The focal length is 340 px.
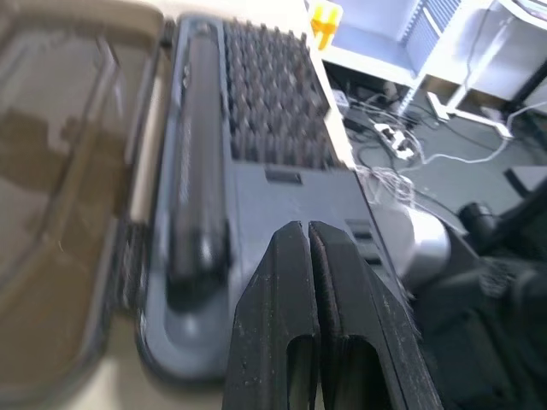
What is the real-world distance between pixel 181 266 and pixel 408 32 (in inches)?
68.69

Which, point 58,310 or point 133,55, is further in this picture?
point 133,55

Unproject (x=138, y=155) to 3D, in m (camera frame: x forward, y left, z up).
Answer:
(0.132, 0.053, 0.020)

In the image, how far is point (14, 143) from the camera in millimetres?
119

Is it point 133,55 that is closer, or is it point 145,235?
point 145,235

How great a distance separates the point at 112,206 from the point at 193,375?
64 millimetres

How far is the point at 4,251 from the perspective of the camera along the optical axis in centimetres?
9.6

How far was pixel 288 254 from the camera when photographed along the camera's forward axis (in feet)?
0.250

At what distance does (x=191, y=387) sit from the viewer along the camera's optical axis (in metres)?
0.079

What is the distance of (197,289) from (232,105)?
0.289 ft

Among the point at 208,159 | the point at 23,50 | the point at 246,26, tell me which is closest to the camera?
the point at 208,159

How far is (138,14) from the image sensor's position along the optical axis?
199mm

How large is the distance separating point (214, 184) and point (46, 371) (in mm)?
66

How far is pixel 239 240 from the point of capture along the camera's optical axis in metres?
0.103

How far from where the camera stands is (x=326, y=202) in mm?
126

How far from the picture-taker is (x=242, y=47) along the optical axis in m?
0.183

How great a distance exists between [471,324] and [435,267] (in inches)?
3.05

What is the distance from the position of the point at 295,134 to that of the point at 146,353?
4.06 inches

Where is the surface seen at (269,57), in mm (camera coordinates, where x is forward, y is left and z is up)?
(185, 2, 82)

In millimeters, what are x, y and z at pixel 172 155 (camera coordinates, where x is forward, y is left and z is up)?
(117, 35, 18)

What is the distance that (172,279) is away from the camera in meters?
0.090

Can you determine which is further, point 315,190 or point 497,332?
point 497,332

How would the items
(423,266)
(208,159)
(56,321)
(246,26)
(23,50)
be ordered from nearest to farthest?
(56,321), (208,159), (23,50), (246,26), (423,266)
